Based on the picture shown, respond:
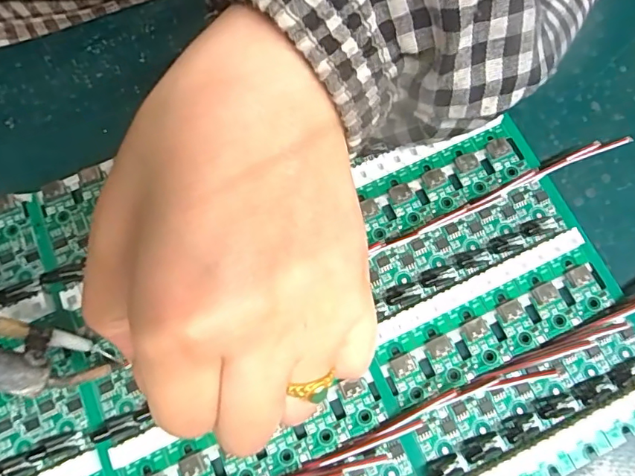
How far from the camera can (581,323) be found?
186 mm

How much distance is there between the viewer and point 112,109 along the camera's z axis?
23.0 centimetres

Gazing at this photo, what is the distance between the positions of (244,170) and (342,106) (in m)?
0.038

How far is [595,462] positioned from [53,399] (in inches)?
8.03

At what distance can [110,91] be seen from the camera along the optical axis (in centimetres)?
23.3

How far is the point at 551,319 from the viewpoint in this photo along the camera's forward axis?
7.36 inches

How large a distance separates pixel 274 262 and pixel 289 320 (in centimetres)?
1.7

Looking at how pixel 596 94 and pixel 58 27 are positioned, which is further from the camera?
pixel 58 27

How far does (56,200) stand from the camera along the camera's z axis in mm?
216

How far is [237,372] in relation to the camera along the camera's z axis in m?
0.134

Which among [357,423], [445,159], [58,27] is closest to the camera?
[357,423]

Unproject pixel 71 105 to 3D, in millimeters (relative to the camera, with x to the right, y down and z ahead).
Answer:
(-113, -61, 232)

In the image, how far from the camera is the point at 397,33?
5.97 inches

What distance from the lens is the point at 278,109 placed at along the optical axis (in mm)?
138

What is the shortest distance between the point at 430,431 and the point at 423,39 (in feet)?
0.452

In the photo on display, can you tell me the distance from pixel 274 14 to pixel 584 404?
0.171 metres

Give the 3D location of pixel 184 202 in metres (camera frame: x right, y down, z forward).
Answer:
(-0.034, -0.009, 0.128)

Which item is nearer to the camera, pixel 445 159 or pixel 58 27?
pixel 445 159

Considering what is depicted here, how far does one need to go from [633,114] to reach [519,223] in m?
0.079

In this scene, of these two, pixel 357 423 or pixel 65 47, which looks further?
pixel 65 47

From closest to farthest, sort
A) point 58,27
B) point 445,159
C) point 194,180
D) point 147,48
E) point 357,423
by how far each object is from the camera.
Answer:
1. point 194,180
2. point 357,423
3. point 445,159
4. point 147,48
5. point 58,27

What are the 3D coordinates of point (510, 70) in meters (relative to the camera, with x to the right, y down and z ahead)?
(0.064, -0.056, 0.157)

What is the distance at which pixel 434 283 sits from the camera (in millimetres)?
194
